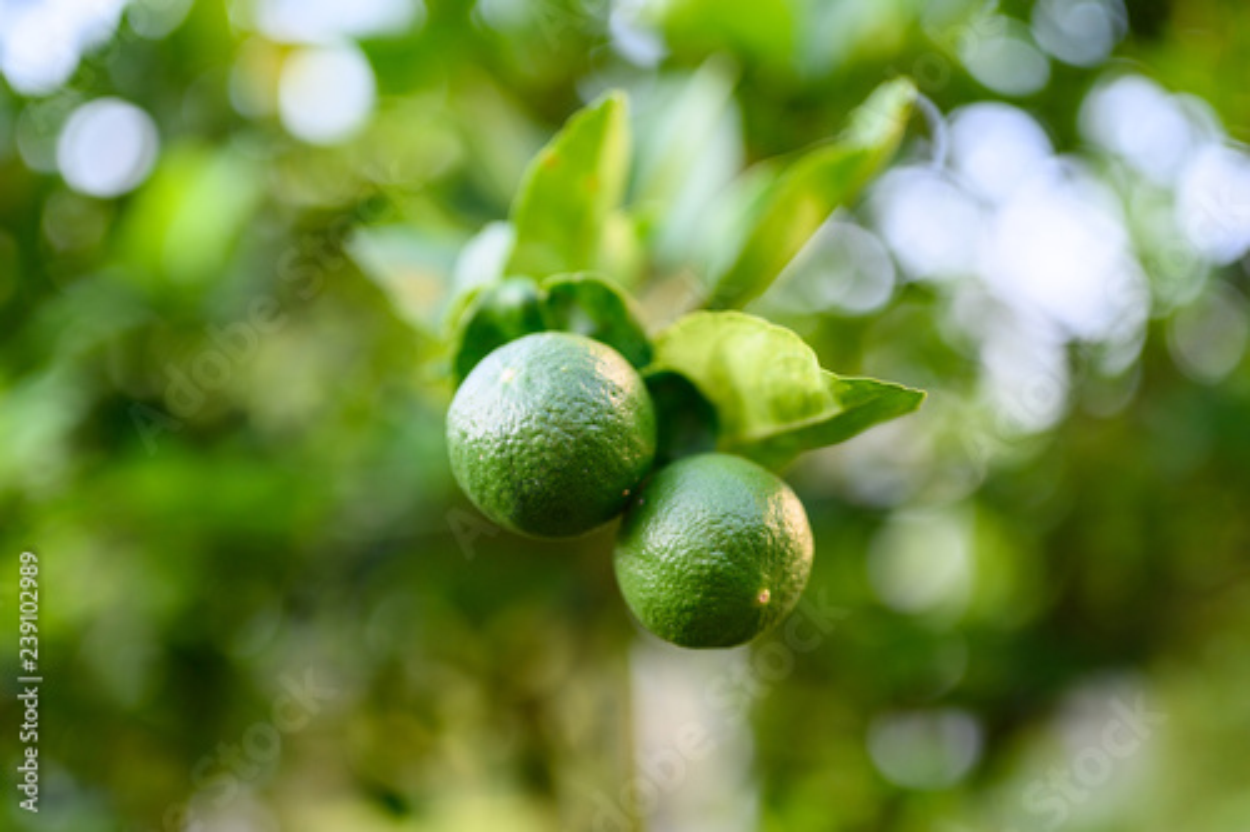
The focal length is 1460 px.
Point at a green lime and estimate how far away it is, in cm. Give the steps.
Pixel: (551, 433)
Opposite edges: (463, 488), (641, 378)
Apparent size = √((641 - 463)² + (488 - 378)²) = 209 px
Actual size ≈ 4.4 cm
Depth = focal length · actual size / apparent size = 1460 · 4.4 / 209 = 30.7 cm
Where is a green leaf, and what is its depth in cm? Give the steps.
Pixel: (773, 386)
Opposite edges: (656, 343), (906, 413)
Apparent size = √((906 - 656)² + (413 - 343)²) = 260 px
Actual size ≈ 5.6 cm
Depth = focal length · actual size / apparent size = 1460 · 5.6 / 260 = 31.4 cm
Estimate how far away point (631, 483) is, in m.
0.315
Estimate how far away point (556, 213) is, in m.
0.358
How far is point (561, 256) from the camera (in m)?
0.362
